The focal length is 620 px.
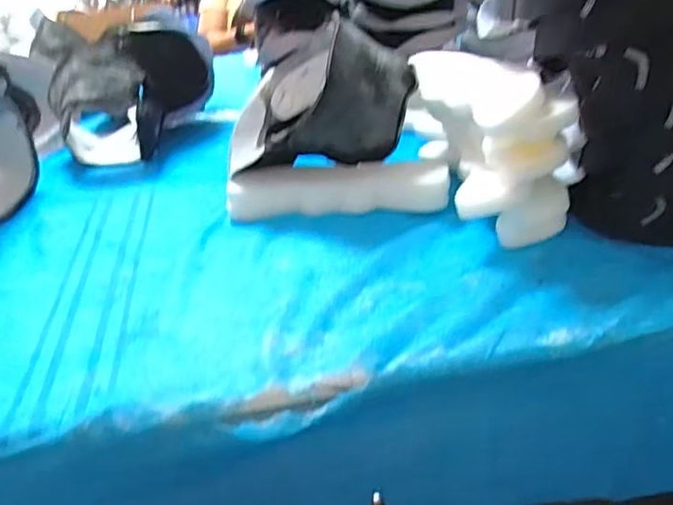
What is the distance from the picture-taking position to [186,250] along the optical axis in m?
0.675

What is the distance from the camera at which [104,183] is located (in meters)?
0.857

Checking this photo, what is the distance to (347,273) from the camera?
0.615 meters

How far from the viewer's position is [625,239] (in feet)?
2.016

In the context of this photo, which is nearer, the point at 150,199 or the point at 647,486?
the point at 647,486

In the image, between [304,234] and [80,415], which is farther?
[304,234]

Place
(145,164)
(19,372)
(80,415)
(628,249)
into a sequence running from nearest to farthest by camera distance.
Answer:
(80,415) → (19,372) → (628,249) → (145,164)

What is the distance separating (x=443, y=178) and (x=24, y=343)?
0.459 m

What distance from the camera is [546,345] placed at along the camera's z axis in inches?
19.88

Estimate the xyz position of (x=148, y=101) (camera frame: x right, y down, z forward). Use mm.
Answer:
(-267, -214, 874)

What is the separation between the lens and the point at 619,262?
586 millimetres

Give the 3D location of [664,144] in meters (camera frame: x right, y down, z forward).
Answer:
(0.286, -0.095, 0.548)

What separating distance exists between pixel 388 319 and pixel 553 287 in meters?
0.152

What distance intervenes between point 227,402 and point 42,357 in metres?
0.190

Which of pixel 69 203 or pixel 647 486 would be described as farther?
pixel 69 203

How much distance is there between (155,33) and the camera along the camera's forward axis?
0.938m

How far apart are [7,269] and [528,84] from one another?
58.7cm

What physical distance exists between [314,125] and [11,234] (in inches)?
16.02

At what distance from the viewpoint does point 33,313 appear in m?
0.606

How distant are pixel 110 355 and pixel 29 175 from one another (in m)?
0.406

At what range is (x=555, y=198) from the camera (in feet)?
2.017

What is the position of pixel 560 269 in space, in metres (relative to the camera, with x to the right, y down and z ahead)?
(0.209, 0.015, 0.583)

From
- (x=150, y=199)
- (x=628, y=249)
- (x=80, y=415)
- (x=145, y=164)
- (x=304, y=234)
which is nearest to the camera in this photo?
(x=80, y=415)
